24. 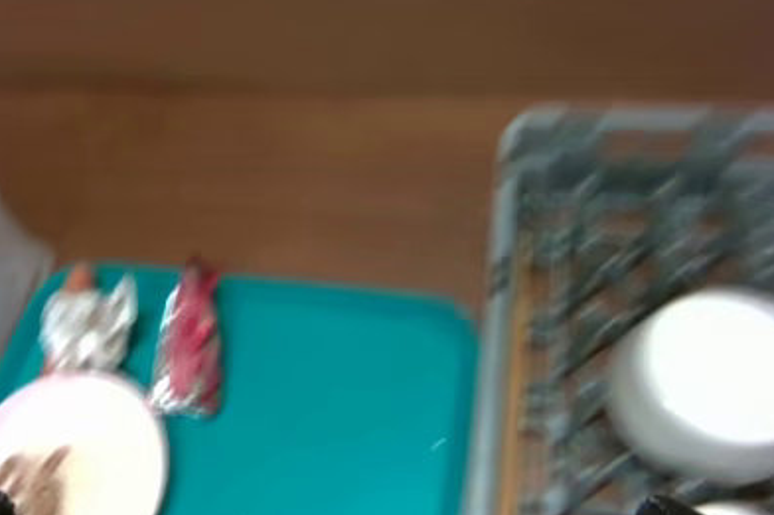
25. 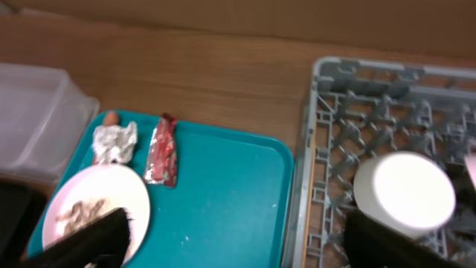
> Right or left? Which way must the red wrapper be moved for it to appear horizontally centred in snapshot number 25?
Right.
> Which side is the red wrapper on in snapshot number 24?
Left.
